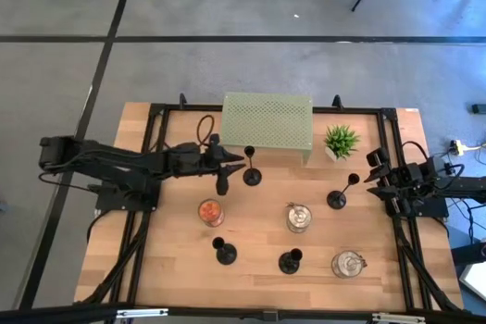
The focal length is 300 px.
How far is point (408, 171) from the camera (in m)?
0.757
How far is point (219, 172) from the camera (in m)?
0.882
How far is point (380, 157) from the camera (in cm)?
82.9
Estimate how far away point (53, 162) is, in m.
0.690
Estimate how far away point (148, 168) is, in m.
0.796
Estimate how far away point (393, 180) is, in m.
0.796
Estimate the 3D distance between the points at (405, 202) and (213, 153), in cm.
52.8
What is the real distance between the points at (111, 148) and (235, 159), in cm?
34.9
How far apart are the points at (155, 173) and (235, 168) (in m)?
0.229
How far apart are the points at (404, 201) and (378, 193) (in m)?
0.066
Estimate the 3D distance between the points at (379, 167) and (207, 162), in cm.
47.8
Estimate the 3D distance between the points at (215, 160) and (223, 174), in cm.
6.4
